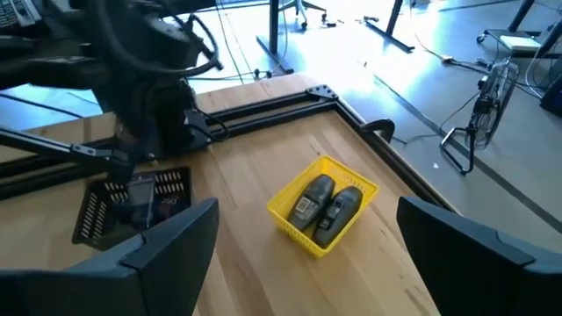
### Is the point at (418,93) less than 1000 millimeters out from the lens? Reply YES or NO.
NO

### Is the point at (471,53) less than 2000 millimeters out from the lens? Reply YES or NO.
NO

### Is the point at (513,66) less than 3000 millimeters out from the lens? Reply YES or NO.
YES

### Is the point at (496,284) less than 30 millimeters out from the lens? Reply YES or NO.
NO

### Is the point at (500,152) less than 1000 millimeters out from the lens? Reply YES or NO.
NO

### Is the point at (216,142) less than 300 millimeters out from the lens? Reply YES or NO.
NO

